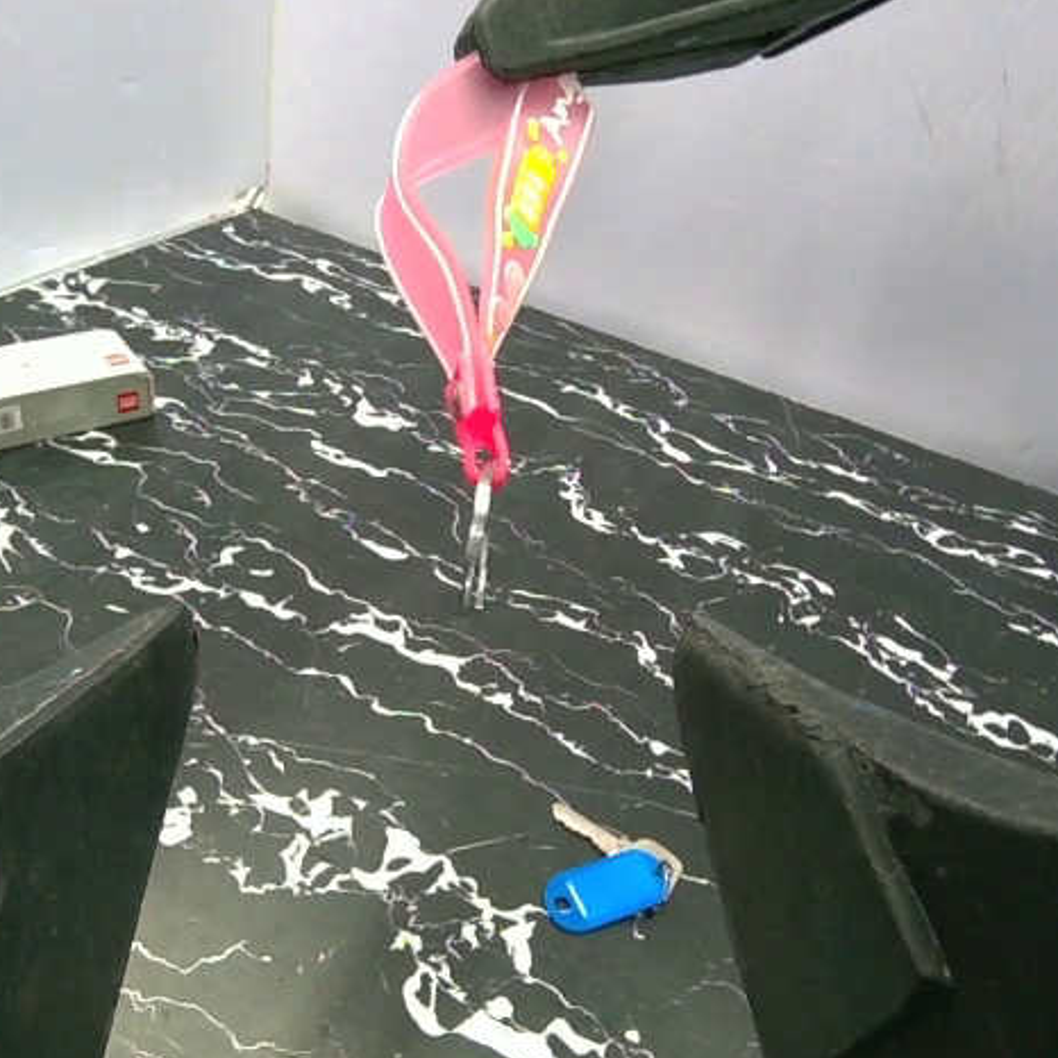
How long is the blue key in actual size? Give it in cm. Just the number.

5

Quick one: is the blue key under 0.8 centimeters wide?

No.

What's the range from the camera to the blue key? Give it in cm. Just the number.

32

